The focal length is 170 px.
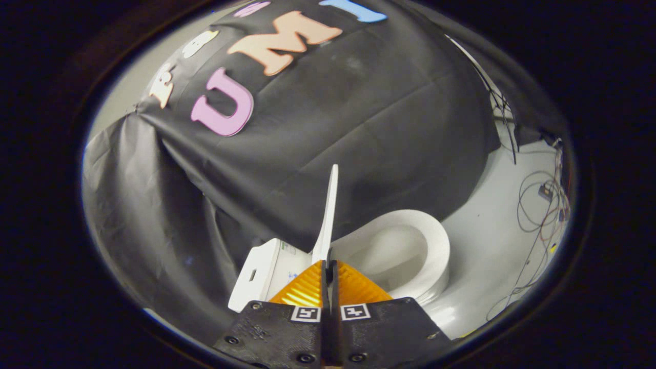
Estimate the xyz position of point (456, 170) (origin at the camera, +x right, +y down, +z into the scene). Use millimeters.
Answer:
(503, -81, 526)

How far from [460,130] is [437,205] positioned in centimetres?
37.3

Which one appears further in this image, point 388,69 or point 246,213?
point 246,213

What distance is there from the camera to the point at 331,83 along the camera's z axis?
41.3 centimetres

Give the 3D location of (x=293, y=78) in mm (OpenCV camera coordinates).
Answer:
(-124, -401, 403)

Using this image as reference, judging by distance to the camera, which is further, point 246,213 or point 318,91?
point 246,213

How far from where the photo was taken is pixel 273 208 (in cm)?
64.3

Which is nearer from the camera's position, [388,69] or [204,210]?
[388,69]

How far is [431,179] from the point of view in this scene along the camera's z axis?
21.67 inches

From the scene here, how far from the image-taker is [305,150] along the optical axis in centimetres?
52.5

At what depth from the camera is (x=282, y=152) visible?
20.91 inches

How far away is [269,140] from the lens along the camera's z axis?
1.673 ft

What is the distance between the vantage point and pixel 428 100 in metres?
0.414

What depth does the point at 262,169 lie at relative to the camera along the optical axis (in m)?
0.565

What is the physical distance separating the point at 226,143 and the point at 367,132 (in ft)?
1.698

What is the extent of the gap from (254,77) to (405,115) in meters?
0.539

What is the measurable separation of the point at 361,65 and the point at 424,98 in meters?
0.245
